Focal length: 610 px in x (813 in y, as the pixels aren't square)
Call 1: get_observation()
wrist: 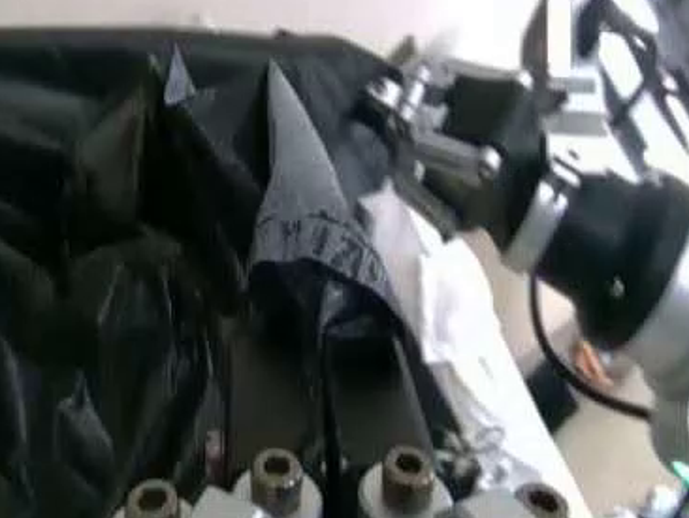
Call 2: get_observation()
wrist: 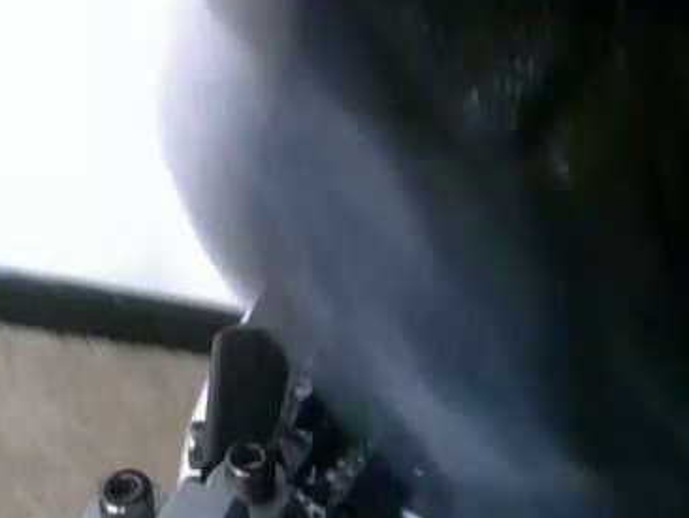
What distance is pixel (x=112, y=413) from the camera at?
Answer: Approximately 51.0 cm.
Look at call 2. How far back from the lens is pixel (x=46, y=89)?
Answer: Approximately 39.4 cm.
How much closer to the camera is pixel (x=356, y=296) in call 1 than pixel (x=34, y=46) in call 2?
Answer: 25.0 cm.
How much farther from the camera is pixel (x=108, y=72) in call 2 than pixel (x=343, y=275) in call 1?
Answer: 27.4 cm.
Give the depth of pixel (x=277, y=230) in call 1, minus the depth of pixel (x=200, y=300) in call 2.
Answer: -42.4 cm.
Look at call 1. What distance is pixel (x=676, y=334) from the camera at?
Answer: Approximately 35.2 cm.
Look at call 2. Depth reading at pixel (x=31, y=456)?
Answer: Approximately 45.9 cm.
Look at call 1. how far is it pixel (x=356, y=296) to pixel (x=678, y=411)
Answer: Approximately 30.2 cm.
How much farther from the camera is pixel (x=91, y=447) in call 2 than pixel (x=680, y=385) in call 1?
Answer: 12.6 cm.
